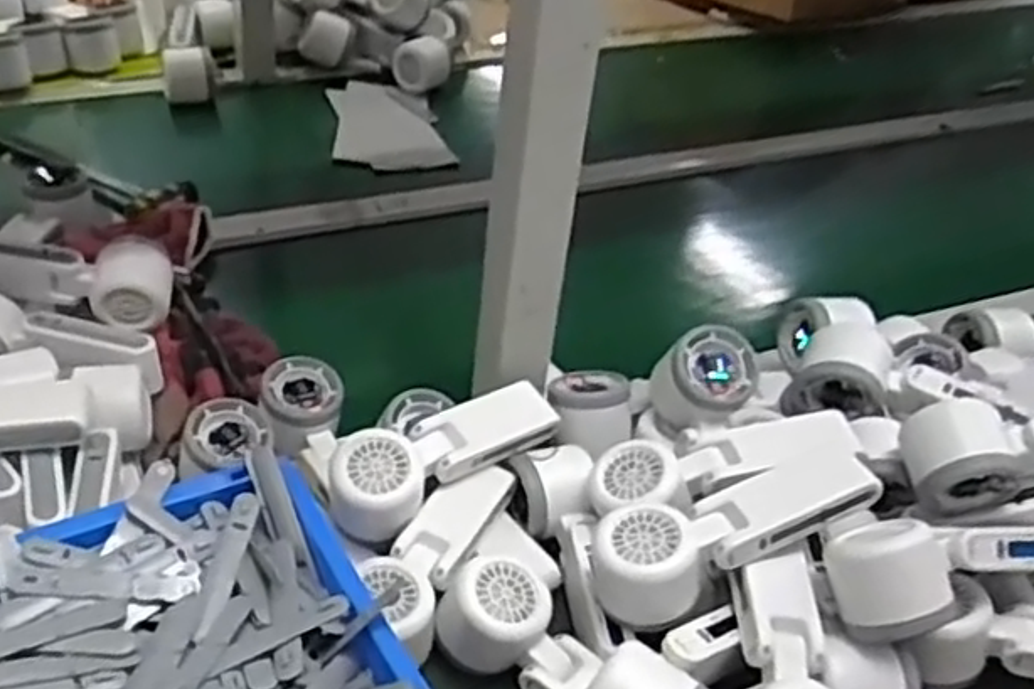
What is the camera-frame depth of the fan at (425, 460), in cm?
65.1
